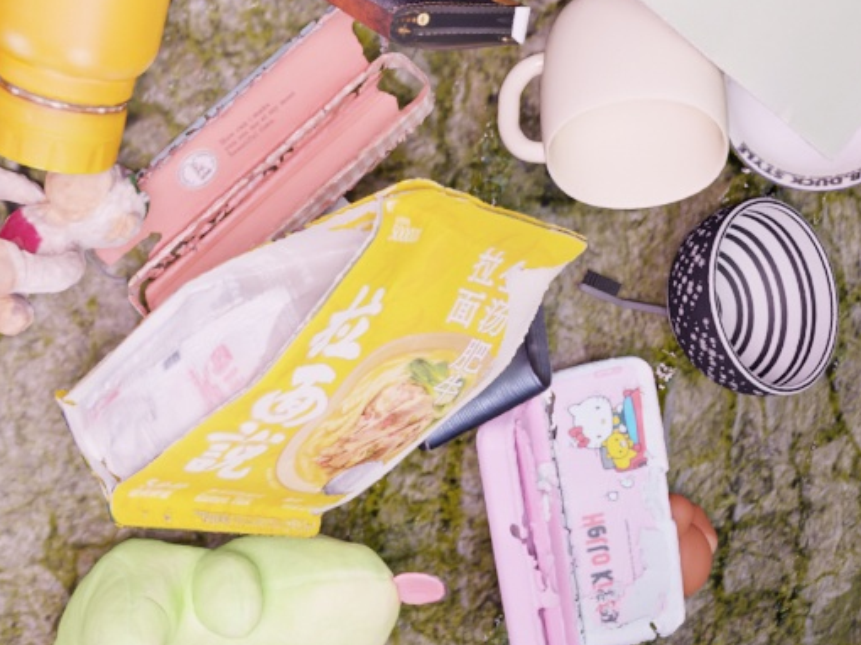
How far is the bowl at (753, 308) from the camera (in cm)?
96.0
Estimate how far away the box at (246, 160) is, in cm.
76.3
